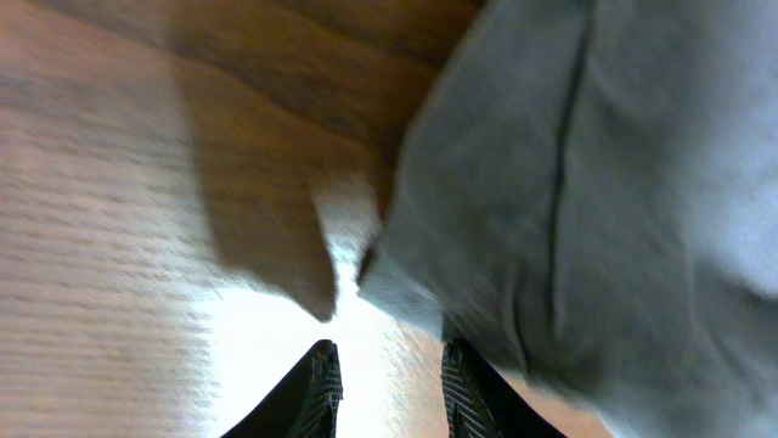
Is the grey cloth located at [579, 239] less than 1.2 inches away from the gripper tips or not? Return a boolean. False
